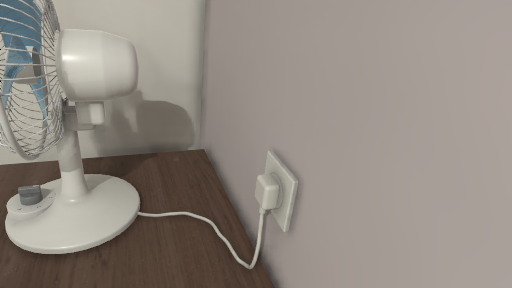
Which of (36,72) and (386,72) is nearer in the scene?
(386,72)

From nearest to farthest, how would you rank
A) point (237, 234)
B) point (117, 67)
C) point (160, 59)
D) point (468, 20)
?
point (468, 20) < point (117, 67) < point (237, 234) < point (160, 59)

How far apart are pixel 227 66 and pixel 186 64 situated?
21.0 centimetres

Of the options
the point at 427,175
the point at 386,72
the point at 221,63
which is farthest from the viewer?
the point at 221,63

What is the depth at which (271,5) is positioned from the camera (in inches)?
17.34

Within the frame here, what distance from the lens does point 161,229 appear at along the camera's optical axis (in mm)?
567

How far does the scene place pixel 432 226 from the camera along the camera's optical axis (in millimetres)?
230

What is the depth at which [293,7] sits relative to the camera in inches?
15.23

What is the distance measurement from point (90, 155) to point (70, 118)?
0.362 metres

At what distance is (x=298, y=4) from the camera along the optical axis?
37.6 cm

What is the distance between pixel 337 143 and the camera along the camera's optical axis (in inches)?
12.83

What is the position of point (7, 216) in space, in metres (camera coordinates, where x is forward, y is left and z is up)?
(0.532, 0.411, -0.120)

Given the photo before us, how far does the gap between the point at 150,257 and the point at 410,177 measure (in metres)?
0.418

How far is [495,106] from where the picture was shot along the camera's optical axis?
0.186 metres

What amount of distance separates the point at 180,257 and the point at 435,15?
0.469m

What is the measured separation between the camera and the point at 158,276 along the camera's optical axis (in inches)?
18.86

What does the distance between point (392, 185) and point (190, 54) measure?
0.652 metres

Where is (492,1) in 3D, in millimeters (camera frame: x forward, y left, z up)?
(184, -135, 81)

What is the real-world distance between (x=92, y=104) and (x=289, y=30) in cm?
31.5

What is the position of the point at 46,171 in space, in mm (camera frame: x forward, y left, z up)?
(680, 443, -58)

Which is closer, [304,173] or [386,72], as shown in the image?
[386,72]

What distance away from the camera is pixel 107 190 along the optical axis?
59.8 centimetres

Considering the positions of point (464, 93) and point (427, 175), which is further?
point (427, 175)
